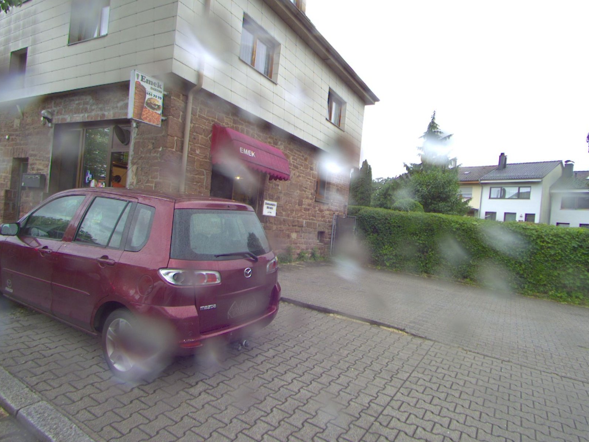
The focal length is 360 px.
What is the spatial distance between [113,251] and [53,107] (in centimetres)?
892

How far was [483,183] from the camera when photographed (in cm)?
3950

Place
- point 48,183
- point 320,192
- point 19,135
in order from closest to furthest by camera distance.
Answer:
point 48,183 < point 19,135 < point 320,192

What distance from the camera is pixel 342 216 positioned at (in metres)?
15.0

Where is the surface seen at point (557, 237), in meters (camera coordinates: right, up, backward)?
(7.74, -0.47, -10.24)

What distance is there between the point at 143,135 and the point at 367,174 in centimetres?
3359

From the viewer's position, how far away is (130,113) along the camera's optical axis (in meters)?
8.34

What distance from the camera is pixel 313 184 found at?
12.9 m

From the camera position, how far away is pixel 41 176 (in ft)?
32.6

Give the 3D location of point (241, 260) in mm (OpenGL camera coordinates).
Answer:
(-475, -346, -3306)

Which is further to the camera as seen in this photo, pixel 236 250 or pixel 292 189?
pixel 292 189

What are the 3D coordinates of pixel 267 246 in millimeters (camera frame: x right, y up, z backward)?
(-270, -251, -3700)

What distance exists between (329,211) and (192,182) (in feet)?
22.6

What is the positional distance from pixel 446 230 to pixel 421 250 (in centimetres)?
107

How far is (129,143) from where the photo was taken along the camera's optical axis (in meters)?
8.62

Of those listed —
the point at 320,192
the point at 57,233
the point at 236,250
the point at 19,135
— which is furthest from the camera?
the point at 320,192

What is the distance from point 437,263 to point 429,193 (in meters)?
7.50

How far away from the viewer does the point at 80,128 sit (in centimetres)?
971

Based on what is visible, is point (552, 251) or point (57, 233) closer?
point (57, 233)

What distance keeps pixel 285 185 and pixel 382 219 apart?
388 cm

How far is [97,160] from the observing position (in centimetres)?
979

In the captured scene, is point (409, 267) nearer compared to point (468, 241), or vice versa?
point (468, 241)

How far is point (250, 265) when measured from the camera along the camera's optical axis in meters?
3.36
